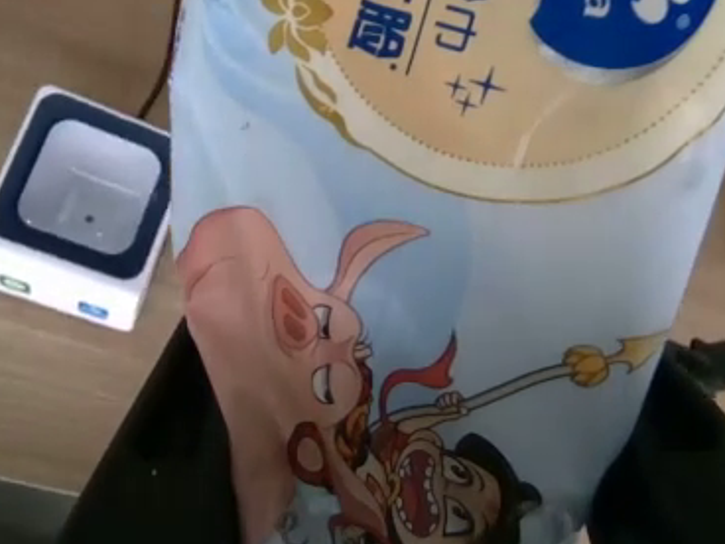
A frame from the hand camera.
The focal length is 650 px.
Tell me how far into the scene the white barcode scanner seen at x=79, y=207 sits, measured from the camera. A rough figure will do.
It's about 0.36 m away.
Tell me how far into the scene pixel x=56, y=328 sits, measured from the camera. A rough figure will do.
It's about 0.39 m away.
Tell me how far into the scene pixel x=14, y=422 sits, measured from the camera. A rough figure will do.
It's about 0.36 m away.
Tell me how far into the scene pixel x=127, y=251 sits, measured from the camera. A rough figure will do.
It's about 0.37 m away.
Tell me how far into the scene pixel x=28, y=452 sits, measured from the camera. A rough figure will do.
It's about 0.36 m away.
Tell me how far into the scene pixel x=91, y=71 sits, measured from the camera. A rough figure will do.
It's about 0.45 m away.
